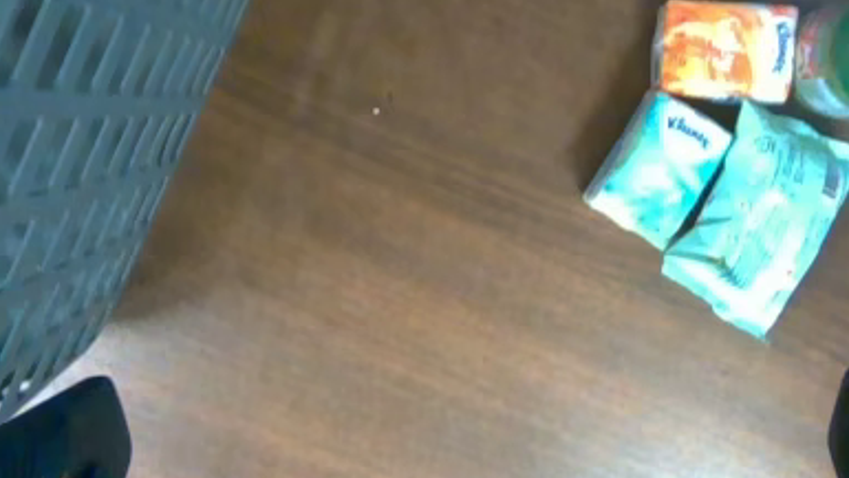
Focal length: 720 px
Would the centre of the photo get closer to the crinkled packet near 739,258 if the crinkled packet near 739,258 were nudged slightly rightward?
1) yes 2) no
2

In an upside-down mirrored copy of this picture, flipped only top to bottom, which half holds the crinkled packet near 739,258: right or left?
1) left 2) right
2

